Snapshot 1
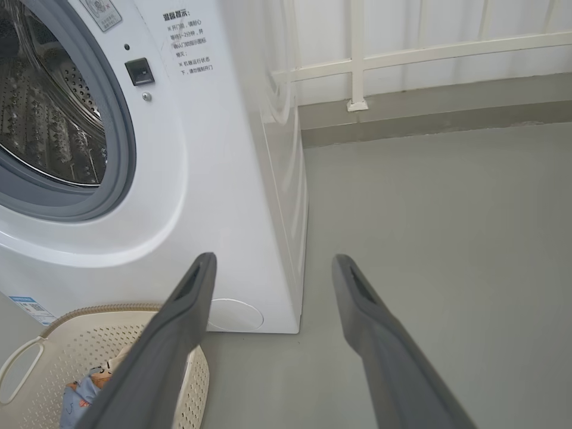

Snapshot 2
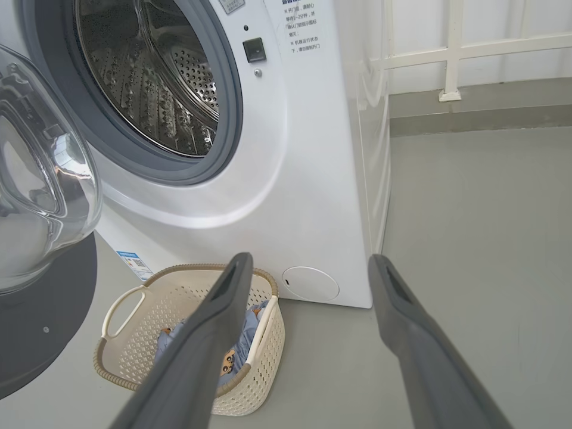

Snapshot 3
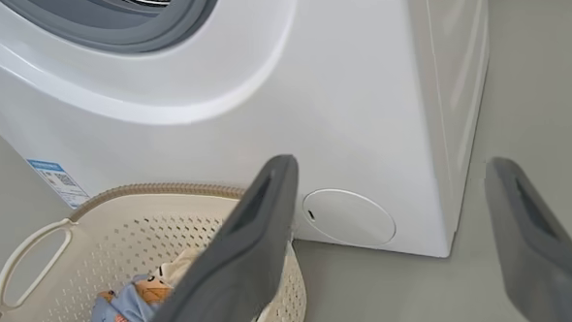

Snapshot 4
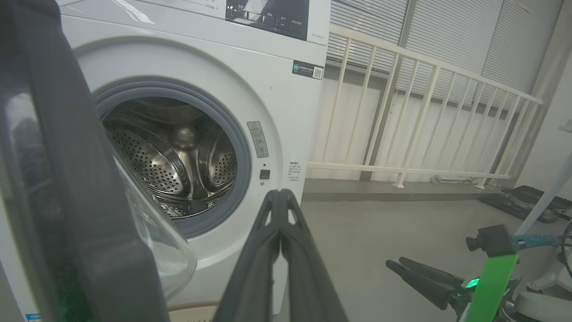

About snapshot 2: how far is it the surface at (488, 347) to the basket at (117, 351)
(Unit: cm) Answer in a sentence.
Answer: I'd say 59 centimetres.
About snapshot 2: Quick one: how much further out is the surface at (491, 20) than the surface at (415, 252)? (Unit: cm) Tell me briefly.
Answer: Around 24 centimetres, I think.
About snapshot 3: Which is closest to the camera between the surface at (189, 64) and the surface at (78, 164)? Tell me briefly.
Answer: The surface at (189, 64), by the look of it.
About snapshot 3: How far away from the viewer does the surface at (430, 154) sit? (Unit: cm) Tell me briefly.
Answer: Estimated at 42 centimetres.
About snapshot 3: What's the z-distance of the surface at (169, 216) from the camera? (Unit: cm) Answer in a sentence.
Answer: It's roughly 61 centimetres from the lens.
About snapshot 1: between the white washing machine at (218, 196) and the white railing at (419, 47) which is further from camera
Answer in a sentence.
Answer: I think the white railing.
